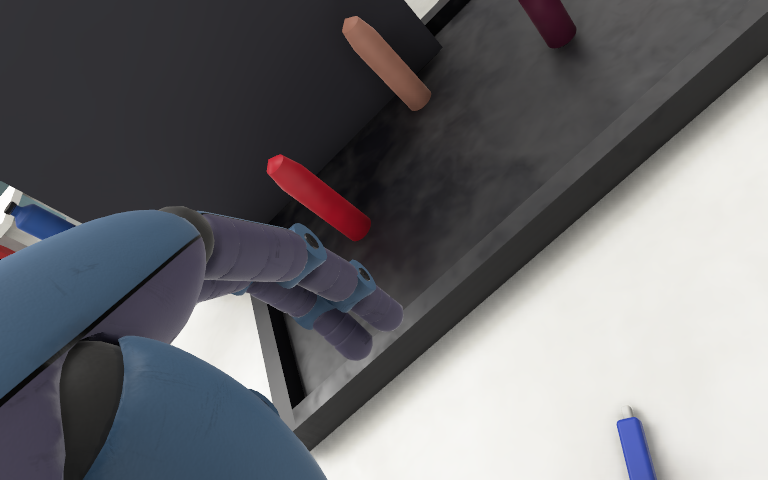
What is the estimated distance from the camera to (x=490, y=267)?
45.4 cm

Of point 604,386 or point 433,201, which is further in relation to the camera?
point 433,201

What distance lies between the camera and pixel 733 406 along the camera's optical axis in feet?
1.059

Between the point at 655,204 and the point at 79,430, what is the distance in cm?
42.0

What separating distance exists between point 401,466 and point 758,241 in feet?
0.974

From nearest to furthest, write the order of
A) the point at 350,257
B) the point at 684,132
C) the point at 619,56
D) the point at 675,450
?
the point at 675,450, the point at 684,132, the point at 619,56, the point at 350,257

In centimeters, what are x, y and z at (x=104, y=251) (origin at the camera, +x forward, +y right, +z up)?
(9.8, -4.8, -0.2)

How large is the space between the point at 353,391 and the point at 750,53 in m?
0.401

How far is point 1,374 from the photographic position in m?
0.069

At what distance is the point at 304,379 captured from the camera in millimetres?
544

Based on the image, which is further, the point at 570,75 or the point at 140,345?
the point at 570,75

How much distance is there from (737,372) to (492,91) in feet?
1.145

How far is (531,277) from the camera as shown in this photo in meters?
0.456

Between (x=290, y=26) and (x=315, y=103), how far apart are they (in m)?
0.092

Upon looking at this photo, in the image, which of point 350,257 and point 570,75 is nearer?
point 570,75

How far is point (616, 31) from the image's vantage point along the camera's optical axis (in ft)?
1.659

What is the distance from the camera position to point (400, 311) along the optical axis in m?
0.221

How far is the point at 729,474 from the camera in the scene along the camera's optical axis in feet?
1.011

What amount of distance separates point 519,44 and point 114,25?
1.330ft

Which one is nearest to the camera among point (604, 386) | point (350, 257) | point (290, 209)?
point (604, 386)

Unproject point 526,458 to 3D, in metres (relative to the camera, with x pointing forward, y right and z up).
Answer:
(0.385, 0.096, -0.148)

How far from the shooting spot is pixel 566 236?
0.454 metres

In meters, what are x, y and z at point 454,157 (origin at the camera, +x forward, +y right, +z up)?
(0.564, 0.070, 0.082)
